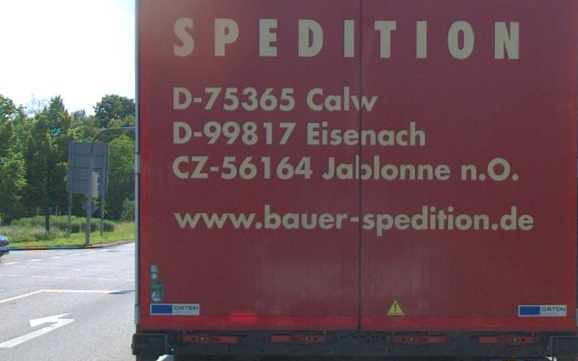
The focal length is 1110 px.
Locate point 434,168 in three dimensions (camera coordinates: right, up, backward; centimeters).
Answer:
(84, 7, -637)

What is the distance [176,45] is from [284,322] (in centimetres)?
160

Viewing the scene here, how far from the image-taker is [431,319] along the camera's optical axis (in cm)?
626

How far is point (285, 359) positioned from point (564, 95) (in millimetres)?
3261

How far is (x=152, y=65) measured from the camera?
20.8ft

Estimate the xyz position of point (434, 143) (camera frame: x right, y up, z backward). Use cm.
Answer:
(83, 21, -640)

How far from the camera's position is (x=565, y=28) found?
6274mm

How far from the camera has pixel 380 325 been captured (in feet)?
20.5

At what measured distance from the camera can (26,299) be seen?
841 inches

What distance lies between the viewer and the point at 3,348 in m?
13.6

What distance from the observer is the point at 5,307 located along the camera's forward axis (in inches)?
770

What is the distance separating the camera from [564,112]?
626cm

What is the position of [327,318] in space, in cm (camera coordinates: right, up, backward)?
(22, -74, -628)

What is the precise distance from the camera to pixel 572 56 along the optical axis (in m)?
6.15

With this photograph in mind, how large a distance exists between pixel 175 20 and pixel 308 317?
1.75 meters
